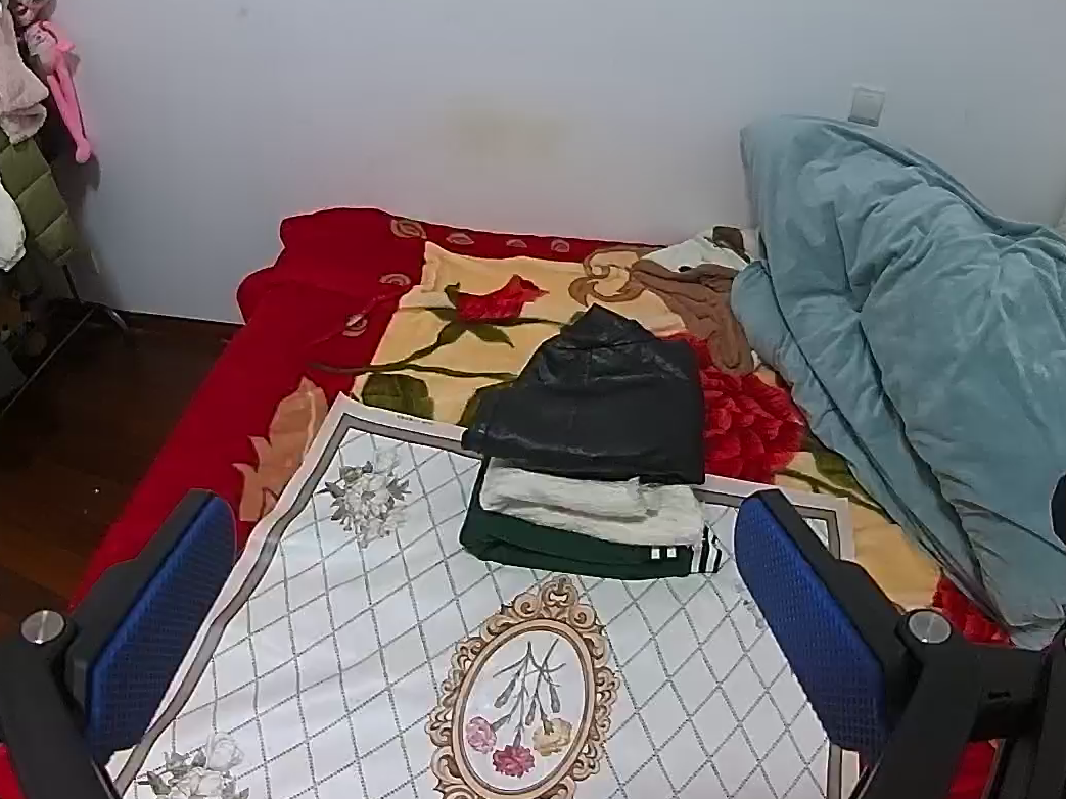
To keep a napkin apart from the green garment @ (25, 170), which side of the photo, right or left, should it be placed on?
Right.

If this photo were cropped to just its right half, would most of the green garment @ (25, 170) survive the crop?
No.

